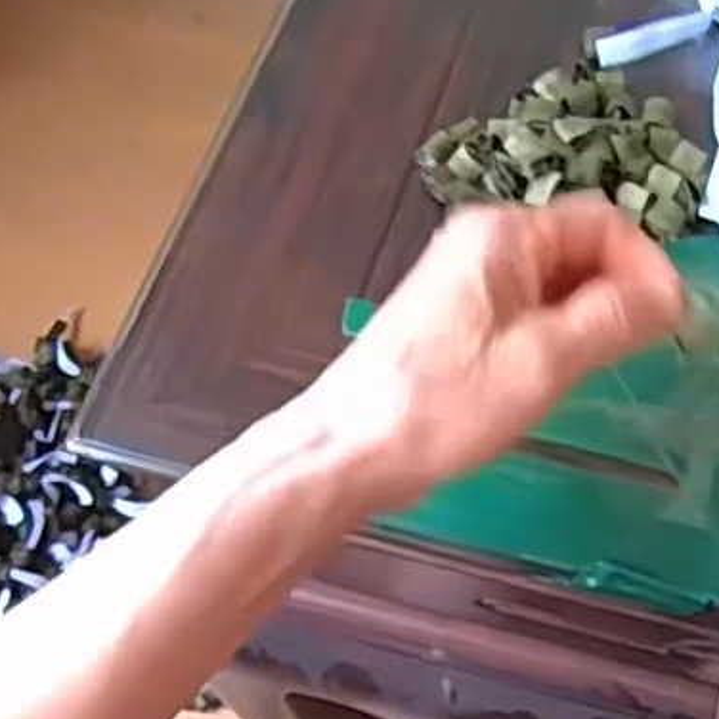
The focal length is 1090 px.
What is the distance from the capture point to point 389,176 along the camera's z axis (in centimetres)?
49.1

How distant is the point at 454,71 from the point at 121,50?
842 mm

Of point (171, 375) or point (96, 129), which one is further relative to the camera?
point (96, 129)

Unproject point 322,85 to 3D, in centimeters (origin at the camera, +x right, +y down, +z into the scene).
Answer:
(-1.5, -12.6, 51.5)

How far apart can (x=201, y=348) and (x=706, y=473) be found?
0.686ft

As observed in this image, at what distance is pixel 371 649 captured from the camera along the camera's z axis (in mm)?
588

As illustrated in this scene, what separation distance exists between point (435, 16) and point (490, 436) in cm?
29.9

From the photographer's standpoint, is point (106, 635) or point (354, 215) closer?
point (106, 635)

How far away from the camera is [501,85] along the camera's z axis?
514 millimetres

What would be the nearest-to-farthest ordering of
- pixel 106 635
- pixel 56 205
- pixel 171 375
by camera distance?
pixel 106 635 → pixel 171 375 → pixel 56 205

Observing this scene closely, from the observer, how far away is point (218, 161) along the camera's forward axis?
500 mm

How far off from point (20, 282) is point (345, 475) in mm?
988

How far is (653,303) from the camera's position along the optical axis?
31.8cm

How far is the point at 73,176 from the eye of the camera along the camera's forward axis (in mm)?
1235

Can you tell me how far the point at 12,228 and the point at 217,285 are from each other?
0.830 meters

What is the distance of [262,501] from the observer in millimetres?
289

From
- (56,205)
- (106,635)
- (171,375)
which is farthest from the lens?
(56,205)

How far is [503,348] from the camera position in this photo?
0.298m

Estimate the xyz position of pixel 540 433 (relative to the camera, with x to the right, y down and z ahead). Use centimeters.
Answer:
(7.0, 2.9, 41.6)

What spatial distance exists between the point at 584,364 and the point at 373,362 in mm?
59

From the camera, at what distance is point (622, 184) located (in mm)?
461

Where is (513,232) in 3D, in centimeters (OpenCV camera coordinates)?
(4.5, -3.7, 31.4)

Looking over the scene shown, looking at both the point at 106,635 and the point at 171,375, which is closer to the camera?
the point at 106,635
